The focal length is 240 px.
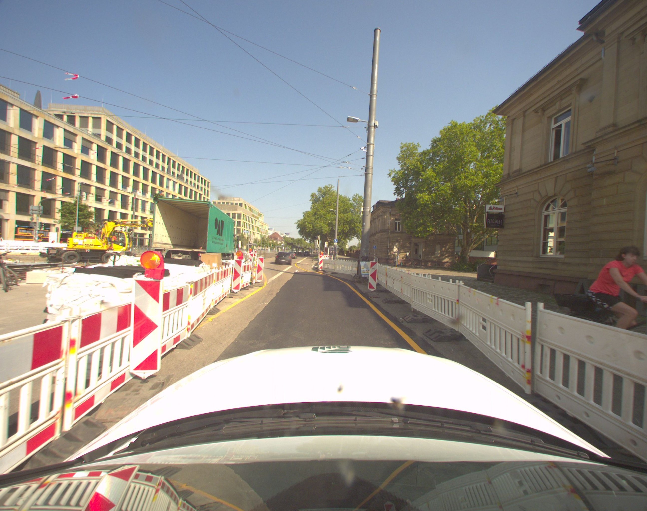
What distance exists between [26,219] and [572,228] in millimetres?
57092

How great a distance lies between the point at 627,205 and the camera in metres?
7.78

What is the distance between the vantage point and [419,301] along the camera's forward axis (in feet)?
20.9

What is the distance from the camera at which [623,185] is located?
786 cm

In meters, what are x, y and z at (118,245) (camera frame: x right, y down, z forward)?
(-19.87, -0.84, 22.96)

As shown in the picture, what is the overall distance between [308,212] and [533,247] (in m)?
49.4

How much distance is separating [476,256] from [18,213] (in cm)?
6853

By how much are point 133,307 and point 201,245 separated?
54.8 feet

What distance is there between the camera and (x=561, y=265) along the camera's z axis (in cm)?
1036

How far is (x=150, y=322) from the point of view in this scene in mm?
2719

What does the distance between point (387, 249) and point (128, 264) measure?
117ft

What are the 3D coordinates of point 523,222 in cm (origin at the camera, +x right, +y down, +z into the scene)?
(1003, -158, 1240)

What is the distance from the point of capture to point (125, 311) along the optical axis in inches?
106

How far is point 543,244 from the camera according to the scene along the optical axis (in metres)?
11.6

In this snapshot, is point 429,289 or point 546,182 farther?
point 546,182

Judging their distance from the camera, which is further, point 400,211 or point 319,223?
point 319,223

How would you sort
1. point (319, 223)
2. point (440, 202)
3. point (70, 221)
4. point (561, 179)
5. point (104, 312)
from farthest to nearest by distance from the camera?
point (319, 223)
point (70, 221)
point (440, 202)
point (561, 179)
point (104, 312)

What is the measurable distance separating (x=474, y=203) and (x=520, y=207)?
3017 centimetres

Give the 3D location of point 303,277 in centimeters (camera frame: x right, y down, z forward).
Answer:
(-152, 140, 1493)

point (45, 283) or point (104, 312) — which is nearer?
point (104, 312)

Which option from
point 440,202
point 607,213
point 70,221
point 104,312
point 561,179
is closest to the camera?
point 104,312

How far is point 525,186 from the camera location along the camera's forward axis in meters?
12.4

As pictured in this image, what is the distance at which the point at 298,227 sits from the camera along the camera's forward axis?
6211 centimetres
